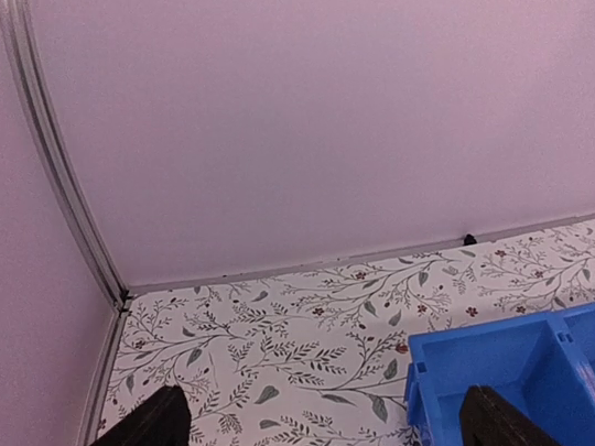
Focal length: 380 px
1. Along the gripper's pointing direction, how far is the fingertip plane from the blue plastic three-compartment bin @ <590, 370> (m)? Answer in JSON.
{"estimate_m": 0.116}
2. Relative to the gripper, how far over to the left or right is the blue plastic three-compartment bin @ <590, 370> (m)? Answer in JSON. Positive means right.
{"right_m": 0.238}
